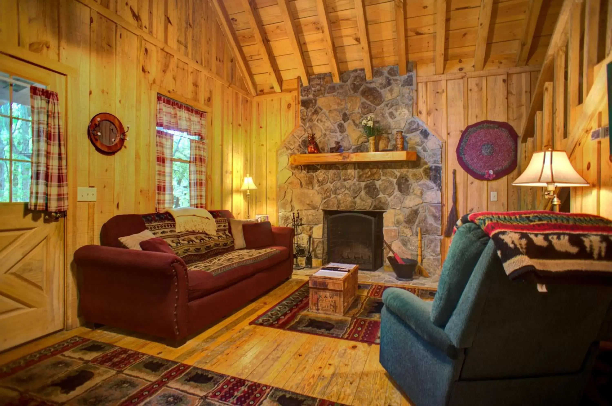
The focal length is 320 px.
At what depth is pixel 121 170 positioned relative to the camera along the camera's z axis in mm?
3100

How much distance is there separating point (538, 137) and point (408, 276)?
2201 millimetres

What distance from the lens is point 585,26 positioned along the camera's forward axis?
97.3 inches

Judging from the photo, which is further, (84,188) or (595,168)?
(84,188)

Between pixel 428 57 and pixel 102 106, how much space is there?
4070 millimetres

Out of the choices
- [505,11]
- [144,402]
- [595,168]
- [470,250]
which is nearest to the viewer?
[470,250]

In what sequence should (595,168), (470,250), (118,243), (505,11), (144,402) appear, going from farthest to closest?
(505,11) → (118,243) → (595,168) → (144,402) → (470,250)

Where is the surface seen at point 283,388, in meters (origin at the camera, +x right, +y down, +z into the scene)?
(-0.13, 1.04, 1.80)

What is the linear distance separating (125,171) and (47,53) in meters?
1.10

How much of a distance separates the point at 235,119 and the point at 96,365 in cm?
377

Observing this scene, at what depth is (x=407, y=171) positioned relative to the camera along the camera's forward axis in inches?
181

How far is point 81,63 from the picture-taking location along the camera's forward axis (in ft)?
8.93

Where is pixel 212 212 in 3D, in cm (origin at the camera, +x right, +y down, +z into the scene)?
(-114, 12, 393)

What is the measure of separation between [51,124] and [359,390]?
287 cm

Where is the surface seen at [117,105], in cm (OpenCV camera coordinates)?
(-178, -92, 305)

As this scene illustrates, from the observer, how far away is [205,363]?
207cm

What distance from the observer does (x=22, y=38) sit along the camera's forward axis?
2.35 metres

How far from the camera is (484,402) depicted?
1351 mm

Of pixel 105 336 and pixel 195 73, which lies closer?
pixel 105 336

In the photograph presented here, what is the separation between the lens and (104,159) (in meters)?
2.94

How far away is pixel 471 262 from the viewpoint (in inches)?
47.2

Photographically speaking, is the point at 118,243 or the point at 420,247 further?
the point at 420,247

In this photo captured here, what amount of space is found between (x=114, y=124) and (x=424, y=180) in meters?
3.78
